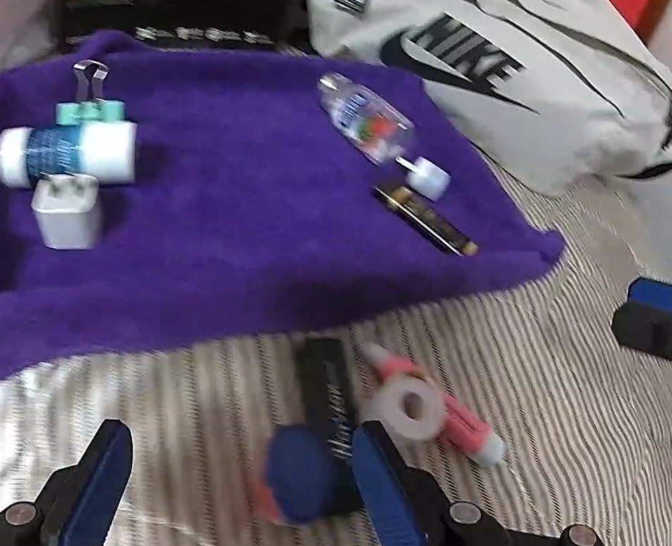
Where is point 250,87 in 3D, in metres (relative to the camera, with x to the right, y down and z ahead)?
(-0.059, -0.145, 0.307)

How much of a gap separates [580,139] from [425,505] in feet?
1.18

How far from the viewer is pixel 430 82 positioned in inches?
13.86

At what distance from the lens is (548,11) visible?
300 millimetres

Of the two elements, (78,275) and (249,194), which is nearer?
(78,275)

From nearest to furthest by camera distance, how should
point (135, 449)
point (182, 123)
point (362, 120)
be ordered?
point (135, 449), point (182, 123), point (362, 120)

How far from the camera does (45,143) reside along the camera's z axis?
0.597 ft

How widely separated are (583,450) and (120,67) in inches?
15.76

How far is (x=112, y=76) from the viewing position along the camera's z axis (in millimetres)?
256

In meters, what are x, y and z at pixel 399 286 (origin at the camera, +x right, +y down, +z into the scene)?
(0.031, 0.006, 0.211)

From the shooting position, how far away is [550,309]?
28.5cm

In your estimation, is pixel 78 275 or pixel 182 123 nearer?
pixel 78 275

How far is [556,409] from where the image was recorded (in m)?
0.23

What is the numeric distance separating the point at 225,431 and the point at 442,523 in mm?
118

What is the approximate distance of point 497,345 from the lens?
0.812 ft

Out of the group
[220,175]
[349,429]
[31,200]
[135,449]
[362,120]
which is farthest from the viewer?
[362,120]

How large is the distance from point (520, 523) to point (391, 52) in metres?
0.36

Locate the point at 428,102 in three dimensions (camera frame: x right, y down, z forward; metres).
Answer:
(0.082, -0.141, 0.335)

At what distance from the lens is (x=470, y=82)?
1.107ft

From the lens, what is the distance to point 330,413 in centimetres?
17.6

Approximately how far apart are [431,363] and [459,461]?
0.177 feet

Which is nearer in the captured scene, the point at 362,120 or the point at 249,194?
the point at 249,194

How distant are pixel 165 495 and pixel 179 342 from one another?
0.07 meters
